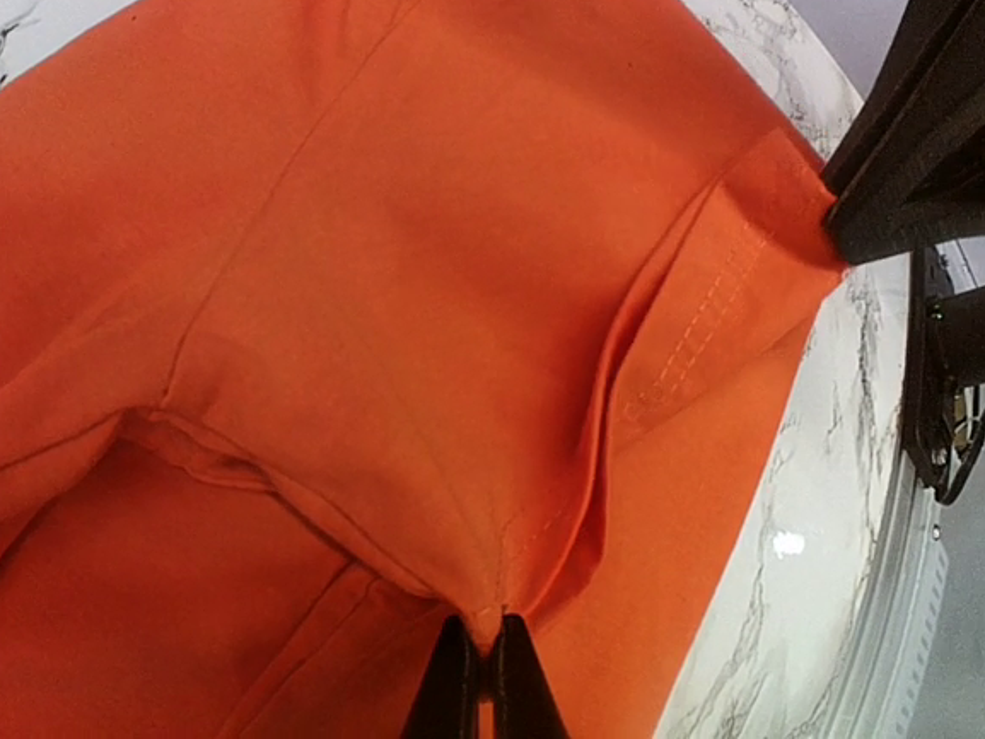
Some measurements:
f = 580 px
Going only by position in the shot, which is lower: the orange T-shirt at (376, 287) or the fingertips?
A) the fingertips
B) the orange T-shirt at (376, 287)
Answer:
A)
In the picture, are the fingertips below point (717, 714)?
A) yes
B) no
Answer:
B)
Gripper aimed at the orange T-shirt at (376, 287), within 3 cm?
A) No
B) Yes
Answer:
A)
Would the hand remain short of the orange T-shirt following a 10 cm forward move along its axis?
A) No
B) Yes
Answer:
A)
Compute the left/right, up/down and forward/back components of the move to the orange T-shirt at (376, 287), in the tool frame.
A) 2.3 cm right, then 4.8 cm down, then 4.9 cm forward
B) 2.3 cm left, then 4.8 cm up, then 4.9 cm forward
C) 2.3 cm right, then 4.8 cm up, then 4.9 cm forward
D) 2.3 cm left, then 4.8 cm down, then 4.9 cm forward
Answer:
B)
